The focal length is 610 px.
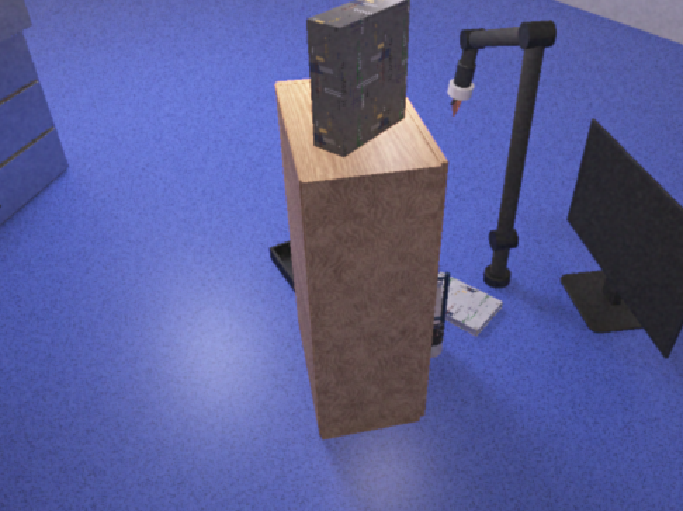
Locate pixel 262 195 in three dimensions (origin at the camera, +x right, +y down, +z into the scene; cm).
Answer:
(-26.3, -20.0, 202.1)

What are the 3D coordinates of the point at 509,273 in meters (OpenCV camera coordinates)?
(0.457, 0.047, 1.640)

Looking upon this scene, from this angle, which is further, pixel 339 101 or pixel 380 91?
pixel 380 91

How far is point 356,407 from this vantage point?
1.257 meters

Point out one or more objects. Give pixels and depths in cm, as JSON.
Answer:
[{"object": "box", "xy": [357, 70], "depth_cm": 88.1}, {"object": "book", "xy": [470, 306], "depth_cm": 156.5}, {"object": "monitor", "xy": [633, 246], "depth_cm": 141.8}]

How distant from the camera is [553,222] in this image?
1868mm

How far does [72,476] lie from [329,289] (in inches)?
26.97

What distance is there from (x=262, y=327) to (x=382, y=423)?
0.421 metres

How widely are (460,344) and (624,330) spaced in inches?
16.56

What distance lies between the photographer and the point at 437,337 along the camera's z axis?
56.10 inches

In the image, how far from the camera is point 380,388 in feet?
4.041

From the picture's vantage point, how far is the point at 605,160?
1.499 metres

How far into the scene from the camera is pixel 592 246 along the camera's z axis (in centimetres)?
161.5

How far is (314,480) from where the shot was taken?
123.4cm

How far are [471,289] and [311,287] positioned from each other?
0.712m

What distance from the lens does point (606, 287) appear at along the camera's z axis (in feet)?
5.200
